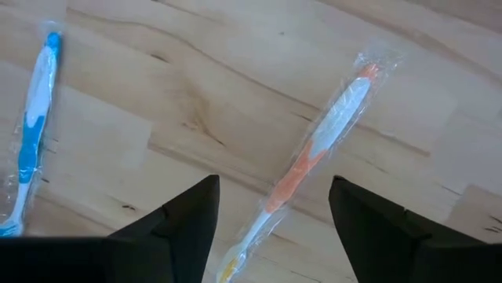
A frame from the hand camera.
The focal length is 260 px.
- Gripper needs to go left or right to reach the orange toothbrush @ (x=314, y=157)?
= right
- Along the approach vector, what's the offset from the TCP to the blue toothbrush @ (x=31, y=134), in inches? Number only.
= 3.6
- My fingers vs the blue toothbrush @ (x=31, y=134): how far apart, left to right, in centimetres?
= 18.2 to the left
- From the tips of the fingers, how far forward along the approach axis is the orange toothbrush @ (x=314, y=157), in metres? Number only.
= 0.064
